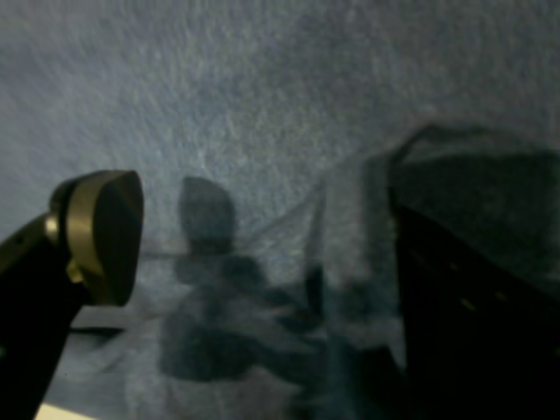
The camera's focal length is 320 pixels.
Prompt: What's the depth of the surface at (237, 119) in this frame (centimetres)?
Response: 13.3 centimetres.

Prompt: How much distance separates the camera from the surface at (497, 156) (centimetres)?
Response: 10.7 centimetres.

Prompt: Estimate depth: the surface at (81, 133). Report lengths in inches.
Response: 6.5 inches.

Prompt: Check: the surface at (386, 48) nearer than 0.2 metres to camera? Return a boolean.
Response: True

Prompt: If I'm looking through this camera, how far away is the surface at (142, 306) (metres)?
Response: 0.149 metres.

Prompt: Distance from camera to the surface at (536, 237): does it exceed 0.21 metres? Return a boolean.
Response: False

